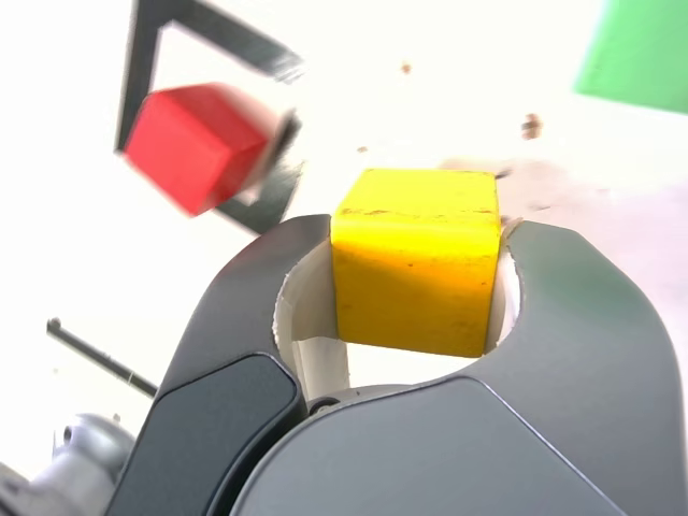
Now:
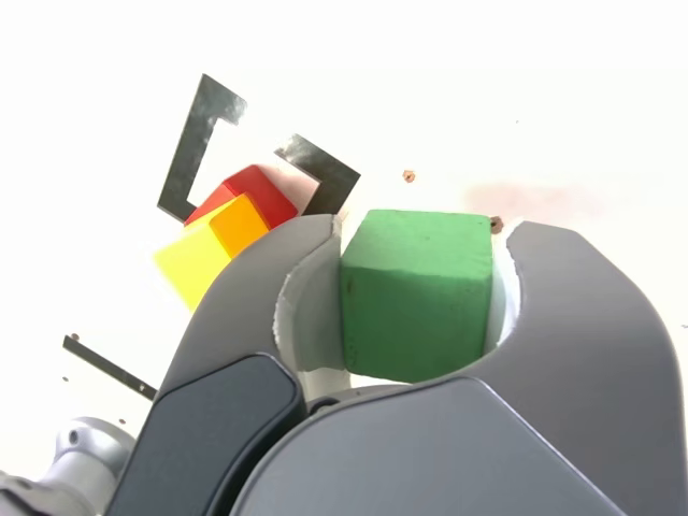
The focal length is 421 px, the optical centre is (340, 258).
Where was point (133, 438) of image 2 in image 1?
[132, 438]
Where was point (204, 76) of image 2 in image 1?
out of view
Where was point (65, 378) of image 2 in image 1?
[54, 370]
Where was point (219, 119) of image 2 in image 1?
[167, 26]
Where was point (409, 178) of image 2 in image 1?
[406, 69]
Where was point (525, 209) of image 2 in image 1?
[571, 93]
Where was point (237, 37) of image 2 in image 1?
out of view
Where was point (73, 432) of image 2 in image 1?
[67, 430]
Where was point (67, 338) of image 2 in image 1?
[49, 323]
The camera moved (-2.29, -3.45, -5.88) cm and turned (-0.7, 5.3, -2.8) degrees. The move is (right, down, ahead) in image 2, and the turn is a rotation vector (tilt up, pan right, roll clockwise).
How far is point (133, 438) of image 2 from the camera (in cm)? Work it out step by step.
In image 1: (132, 438)
Lens distortion: small
With the camera's turn undone = (132, 438) rotated by (0.7, -5.3, 2.8) degrees = (73, 430)
Disparity in x = 73 − 133 = -60 px
Pixels from centre = 73 − 340 = -267 px
Depth = (focal length × move right − pixels from centre × move ahead) / disparity = (421 × (-2.29) − (-267) × (-5.88)) / (-60) = (-964.09 − 1569.96) / (-60) = -2534.05 / (-60) = 42.2 cm
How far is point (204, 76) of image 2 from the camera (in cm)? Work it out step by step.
In image 1: out of view, so can't triangulate
Estimated depth ≈ 23.6 cm
